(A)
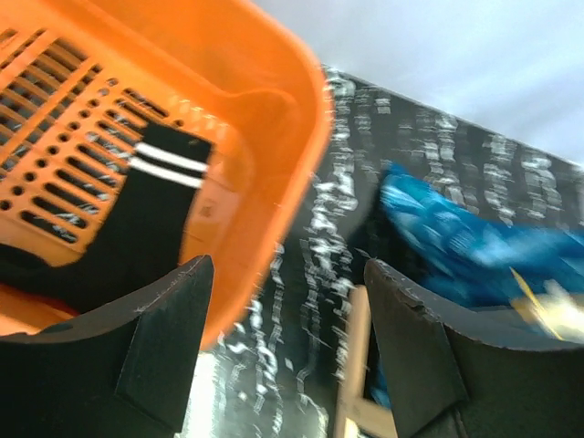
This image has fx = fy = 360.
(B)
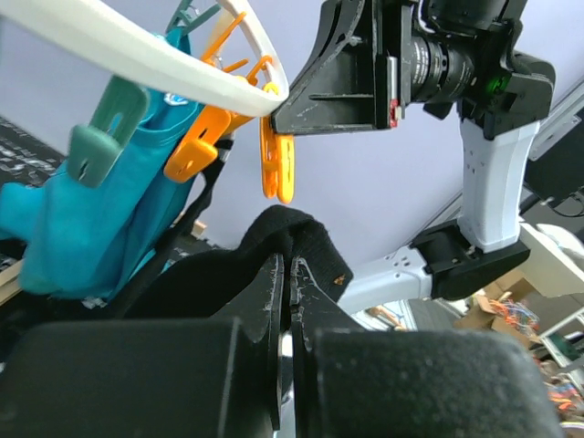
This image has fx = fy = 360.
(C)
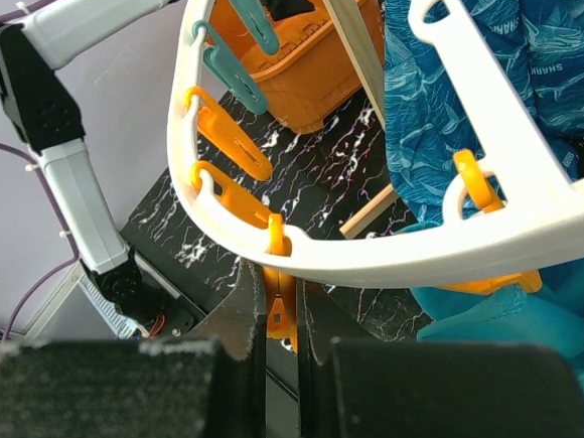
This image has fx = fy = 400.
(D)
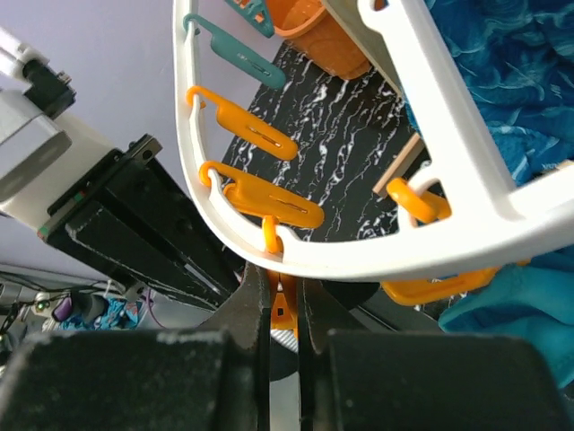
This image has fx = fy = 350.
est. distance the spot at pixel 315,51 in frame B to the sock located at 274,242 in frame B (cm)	18.7
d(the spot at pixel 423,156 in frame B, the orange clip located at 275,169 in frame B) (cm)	54.9
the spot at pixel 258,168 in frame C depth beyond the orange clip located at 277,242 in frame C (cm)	12.5
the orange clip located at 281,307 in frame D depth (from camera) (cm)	12.3
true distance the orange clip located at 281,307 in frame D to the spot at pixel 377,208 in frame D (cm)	45.7
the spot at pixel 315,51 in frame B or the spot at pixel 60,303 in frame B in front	spot at pixel 315,51 in frame B
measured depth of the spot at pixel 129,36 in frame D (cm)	72.1
